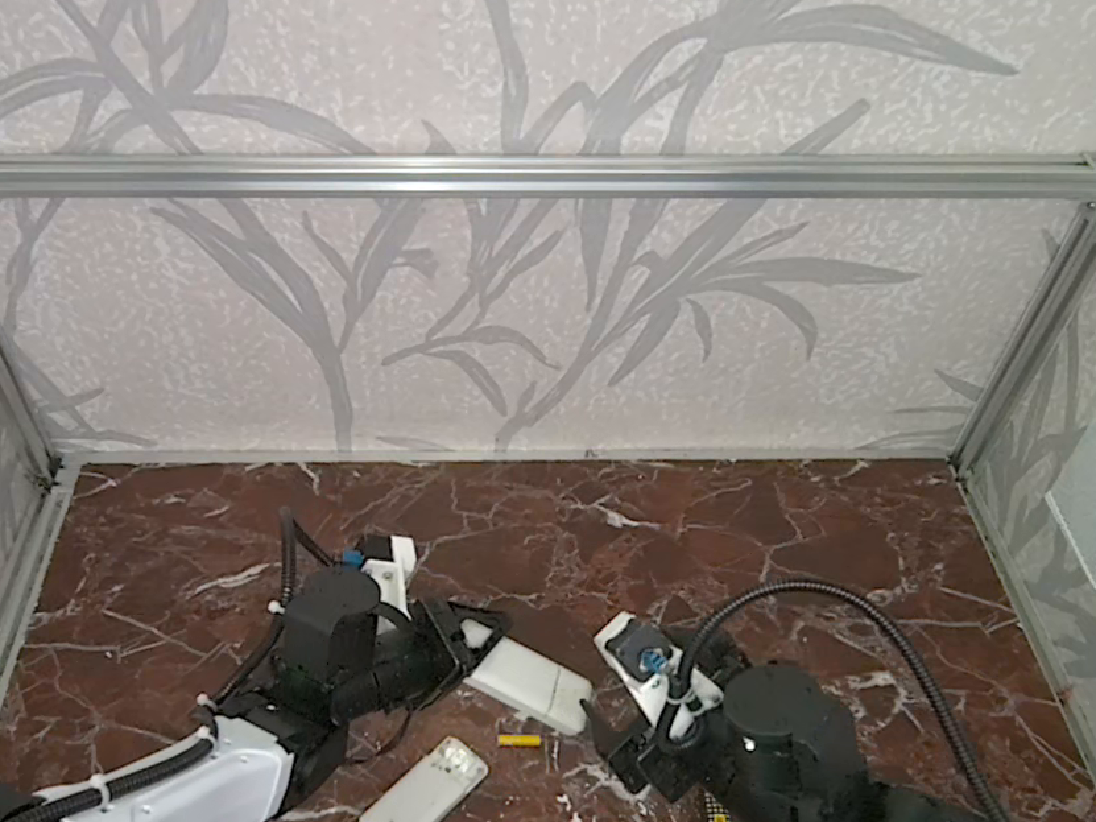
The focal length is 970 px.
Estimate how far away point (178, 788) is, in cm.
55.5
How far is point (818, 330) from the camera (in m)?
1.15
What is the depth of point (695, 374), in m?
1.21
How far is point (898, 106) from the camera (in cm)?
94.7
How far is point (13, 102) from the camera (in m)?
0.93
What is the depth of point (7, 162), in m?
0.97
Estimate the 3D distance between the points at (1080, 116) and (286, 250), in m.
0.81
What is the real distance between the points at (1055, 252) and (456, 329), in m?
0.66
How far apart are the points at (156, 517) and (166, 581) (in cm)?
10.6
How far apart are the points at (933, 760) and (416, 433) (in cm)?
70.8
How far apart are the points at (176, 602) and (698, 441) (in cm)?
69.1
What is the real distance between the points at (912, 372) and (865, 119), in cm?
35.8
